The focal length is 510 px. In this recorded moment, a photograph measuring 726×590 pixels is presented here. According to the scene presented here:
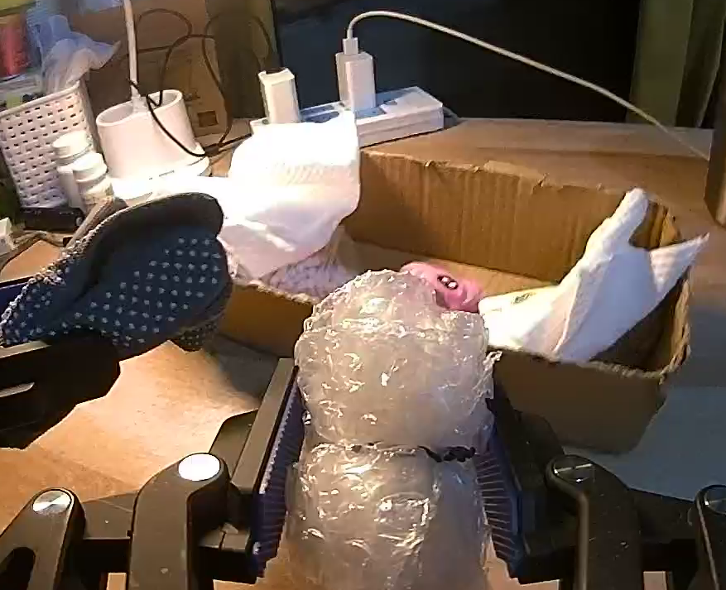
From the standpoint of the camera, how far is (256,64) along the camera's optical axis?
1.891ft

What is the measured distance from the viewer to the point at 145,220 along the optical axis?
4.74 inches

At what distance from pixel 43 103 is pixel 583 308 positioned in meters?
0.463

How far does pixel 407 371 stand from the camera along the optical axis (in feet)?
0.291

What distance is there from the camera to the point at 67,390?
0.362ft

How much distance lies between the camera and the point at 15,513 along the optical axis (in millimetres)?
211

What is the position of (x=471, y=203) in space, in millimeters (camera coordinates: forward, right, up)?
(300, 65, 54)

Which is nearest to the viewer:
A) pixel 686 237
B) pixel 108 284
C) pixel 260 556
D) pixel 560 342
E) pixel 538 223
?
pixel 260 556

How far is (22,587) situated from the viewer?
56 millimetres

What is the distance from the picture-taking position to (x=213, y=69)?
19.45 inches

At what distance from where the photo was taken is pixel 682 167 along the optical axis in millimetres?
397

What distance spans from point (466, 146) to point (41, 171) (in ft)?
1.369

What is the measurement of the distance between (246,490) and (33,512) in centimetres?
3.8

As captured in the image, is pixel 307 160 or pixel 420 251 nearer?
pixel 307 160

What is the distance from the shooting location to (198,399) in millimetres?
271

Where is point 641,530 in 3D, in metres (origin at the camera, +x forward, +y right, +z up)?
(0.067, 0.044, -0.040)

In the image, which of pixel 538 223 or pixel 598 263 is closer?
pixel 598 263

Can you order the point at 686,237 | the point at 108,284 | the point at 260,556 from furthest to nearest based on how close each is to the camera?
the point at 686,237 → the point at 108,284 → the point at 260,556

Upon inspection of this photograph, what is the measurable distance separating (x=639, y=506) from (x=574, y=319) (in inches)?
5.10

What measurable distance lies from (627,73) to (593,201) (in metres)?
0.777

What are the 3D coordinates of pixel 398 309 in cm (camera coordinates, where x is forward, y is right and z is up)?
(9.9, 0.7, -0.3)

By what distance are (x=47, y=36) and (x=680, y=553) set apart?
548 millimetres

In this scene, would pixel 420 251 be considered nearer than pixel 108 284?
No
